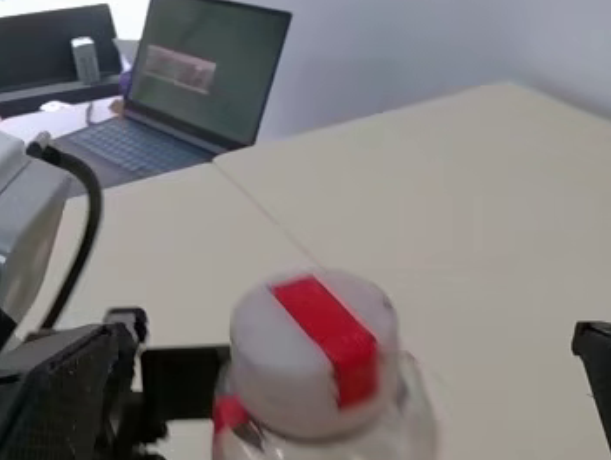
Q1. Can you tell how far point (249, 213) is from the camera?
A1. 591mm

Q2. Tell me how far into the scene point (87, 387) sits, measured from the camera.
A2. 88mm

Q3. Depth difference? point (157, 356) vs. point (362, 413).
A3. 49mm

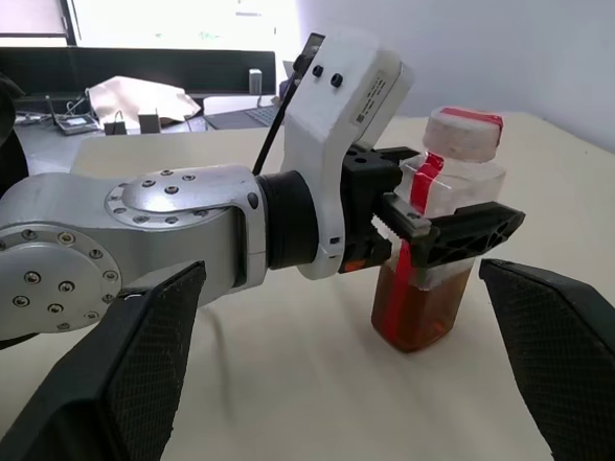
Q4. Can you tell how far point (178, 312) is from the camera?
A4. 83mm

Q5. Tell me how far into the scene point (264, 427) sits, measured from the camera.
A5. 237mm

Q6. Depth difference? point (200, 402) vs. point (568, 302).
A6. 175mm

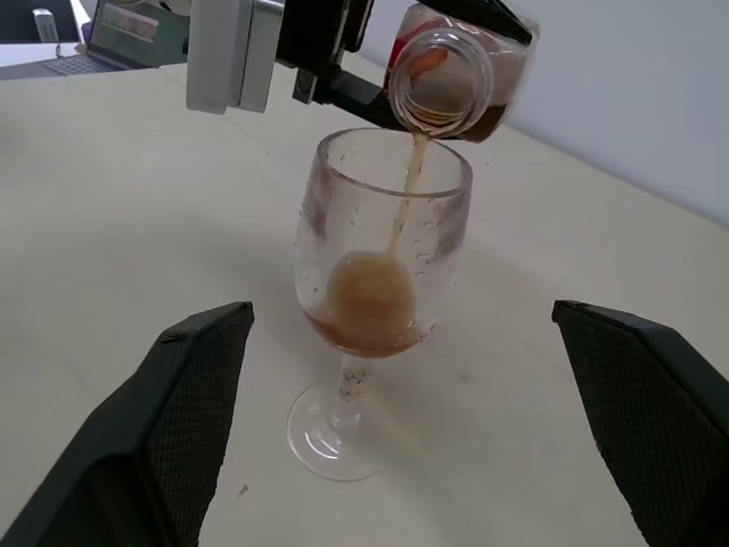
Q7. Can you tell how far point (406, 515) is from the camera?
A7. 243mm

Q8. Tell me how far into the scene point (408, 475) sits, measured from the camera.
A8. 260mm

Q9. Depth difference? point (473, 30) vs. point (213, 58).
A9. 23mm

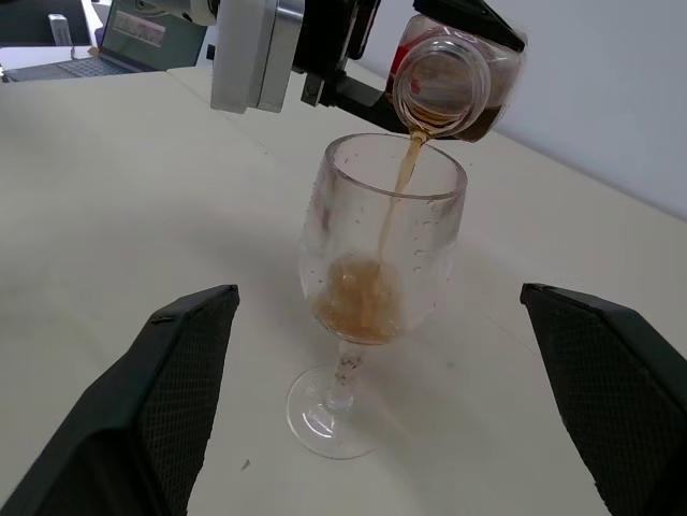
Q10. Can you tell how far point (69, 328) is from the camera?
A10. 288mm

Q11. Tell me how far into the scene point (198, 305) sits, measured from the camera.
A11. 81mm

Q12. Depth difference? point (422, 428) vs. point (414, 123).
A12. 88mm

